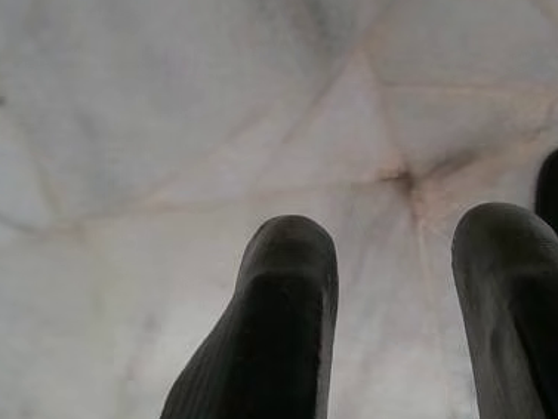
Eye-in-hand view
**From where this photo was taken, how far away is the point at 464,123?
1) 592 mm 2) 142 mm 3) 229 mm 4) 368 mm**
1)

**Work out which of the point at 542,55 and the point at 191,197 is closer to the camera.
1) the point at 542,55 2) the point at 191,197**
1)

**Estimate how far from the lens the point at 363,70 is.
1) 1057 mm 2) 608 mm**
2)

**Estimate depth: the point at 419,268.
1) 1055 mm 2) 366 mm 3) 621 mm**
3)

